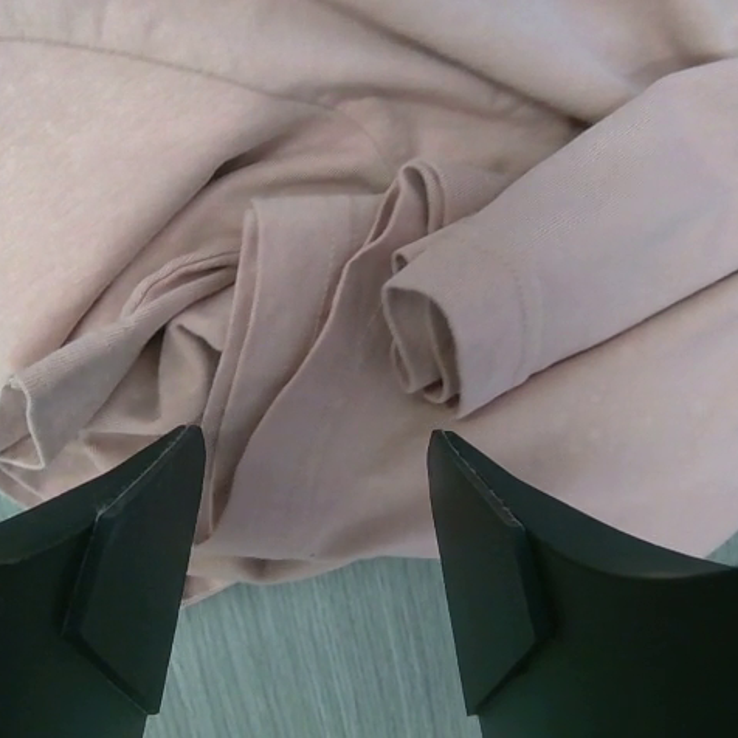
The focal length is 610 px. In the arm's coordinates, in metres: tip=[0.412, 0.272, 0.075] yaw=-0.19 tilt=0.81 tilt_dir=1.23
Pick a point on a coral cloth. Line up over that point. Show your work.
Coral cloth: at (318, 231)
Going straight down, the gripper lands at: (306, 437)
Error right in the picture ~ 0.001 m
Error up in the picture ~ 0.051 m
Picture right, in the arm's axes = (cos(yaw), sin(yaw)) = (cos(-0.19), sin(-0.19)) = (0.982, -0.189)
Picture up, in the arm's axes = (-sin(yaw), cos(yaw)) = (0.189, 0.982)
Move = error right * picture right + error up * picture up = 0.001 * (0.982, -0.189) + 0.051 * (0.189, 0.982) = (0.011, 0.050) m
Goal = tip + move = (0.412, 0.272) + (0.011, 0.050) = (0.423, 0.322) m
Length of the move = sqrt(0.011**2 + 0.050**2) = 0.051 m
Lined up to begin with (within 0.02 m)? 0.051 >= 0.02, so no
